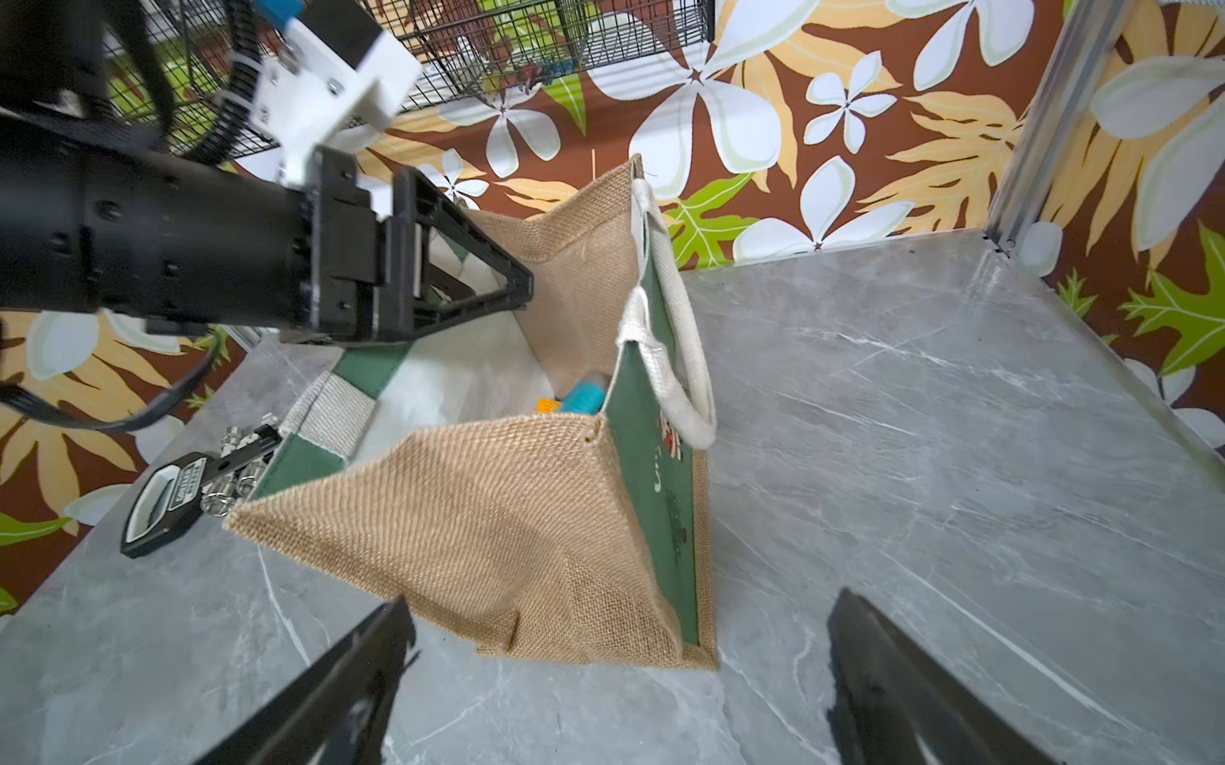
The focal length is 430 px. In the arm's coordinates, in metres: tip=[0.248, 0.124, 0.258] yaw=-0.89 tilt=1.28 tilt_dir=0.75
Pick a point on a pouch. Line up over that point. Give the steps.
Pouch: pixel (477, 517)
Going straight down, the gripper lands: below the picture
Offset right in the picture ~ -0.091 m
Offset up in the picture ~ 0.081 m
Picture right, in the arm's axes = (cos(yaw), sin(yaw)) = (cos(-0.89), sin(-0.89)) = (0.629, -0.777)
Picture up, in the arm's axes = (-sin(yaw), cos(yaw)) = (0.777, 0.629)
Move = offset right * picture right + offset up * picture up = -0.091 * (0.629, -0.777) + 0.081 * (0.777, 0.629) = (0.006, 0.122) m
New position = tip + move = (0.248, 0.124) + (0.006, 0.122) = (0.254, 0.246) m
Distance to move = sqrt(0.006**2 + 0.122**2) = 0.122 m
Lined up before moving (within 0.02 m)? 0.122 >= 0.02, so no
